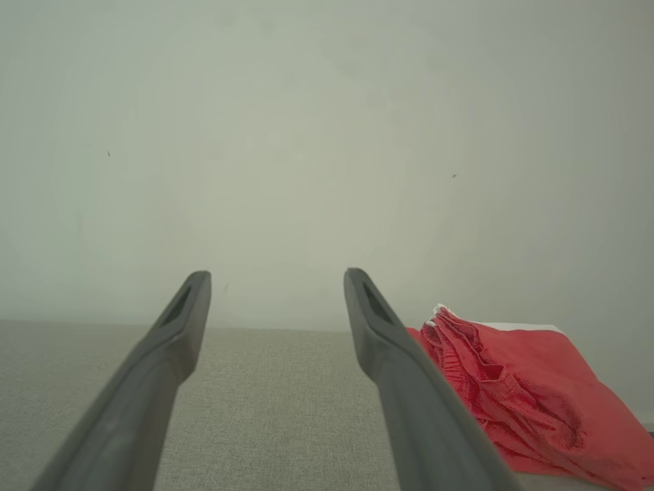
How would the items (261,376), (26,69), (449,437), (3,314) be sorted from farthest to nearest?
(3,314) > (26,69) > (261,376) > (449,437)

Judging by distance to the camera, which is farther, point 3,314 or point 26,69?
point 3,314

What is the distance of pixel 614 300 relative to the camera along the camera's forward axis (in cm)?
61.9

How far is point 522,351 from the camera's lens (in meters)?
0.336

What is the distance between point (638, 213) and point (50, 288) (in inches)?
42.32

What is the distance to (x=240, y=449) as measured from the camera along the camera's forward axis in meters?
0.260

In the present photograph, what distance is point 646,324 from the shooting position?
62.9cm

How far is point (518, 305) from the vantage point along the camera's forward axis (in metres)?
0.620

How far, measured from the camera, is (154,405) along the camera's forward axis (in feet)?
0.204

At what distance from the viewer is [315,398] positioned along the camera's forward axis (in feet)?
1.078

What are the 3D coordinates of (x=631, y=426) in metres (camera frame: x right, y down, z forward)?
(0.264, 0.157, 0.294)

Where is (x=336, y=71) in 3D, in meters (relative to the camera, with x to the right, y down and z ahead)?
(0.013, -0.266, 0.536)

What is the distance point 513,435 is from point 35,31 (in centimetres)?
85.1

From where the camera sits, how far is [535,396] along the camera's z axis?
10.46 inches

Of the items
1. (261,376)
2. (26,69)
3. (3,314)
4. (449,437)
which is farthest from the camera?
(3,314)

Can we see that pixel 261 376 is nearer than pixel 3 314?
Yes

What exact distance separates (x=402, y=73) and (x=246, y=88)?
0.786 ft

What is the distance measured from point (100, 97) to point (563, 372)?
29.00 inches

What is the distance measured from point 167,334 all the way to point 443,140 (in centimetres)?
56.2

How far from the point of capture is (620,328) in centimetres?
63.1

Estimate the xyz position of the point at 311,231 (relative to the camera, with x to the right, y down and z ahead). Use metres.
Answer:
(-0.027, -0.024, 0.587)

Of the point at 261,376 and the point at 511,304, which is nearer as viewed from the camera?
the point at 261,376

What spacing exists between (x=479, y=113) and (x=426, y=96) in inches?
3.38
